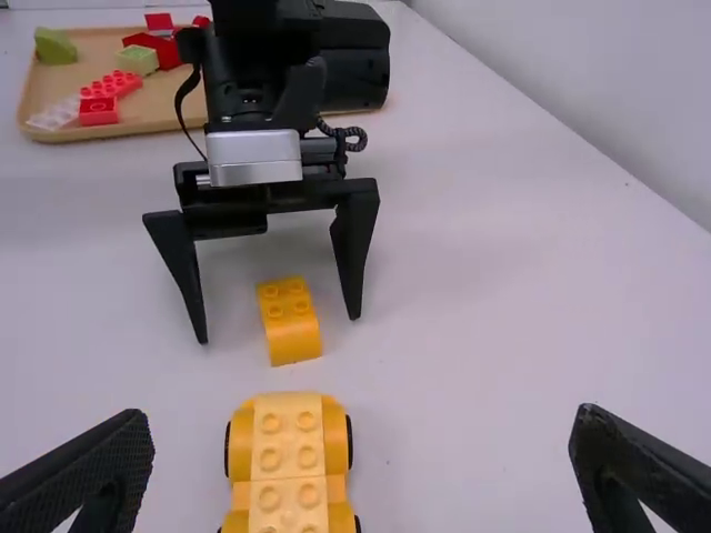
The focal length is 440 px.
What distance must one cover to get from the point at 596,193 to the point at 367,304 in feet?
0.915

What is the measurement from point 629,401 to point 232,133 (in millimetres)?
276

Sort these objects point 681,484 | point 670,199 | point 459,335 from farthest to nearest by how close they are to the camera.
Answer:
1. point 670,199
2. point 459,335
3. point 681,484

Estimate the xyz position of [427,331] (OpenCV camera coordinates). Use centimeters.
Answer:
(4.7, 4.0, 29.3)

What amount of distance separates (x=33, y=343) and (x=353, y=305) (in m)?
0.196

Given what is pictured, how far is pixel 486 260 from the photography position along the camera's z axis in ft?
1.133

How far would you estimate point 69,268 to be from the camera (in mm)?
303

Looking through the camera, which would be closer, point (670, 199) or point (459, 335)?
point (459, 335)

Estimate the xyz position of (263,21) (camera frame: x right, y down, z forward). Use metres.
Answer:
(-0.052, -0.140, 0.241)

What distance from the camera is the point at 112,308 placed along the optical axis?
0.284 metres

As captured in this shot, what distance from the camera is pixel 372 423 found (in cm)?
24.5

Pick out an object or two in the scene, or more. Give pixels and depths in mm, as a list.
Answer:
- car (290, 461): 189 mm

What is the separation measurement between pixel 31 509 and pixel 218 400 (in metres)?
0.191

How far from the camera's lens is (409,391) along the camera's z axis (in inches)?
10.26

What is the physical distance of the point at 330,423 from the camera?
20.6 centimetres

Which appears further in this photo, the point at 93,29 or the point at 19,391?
the point at 93,29

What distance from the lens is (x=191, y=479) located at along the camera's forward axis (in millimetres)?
217

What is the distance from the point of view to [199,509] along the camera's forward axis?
0.208 metres
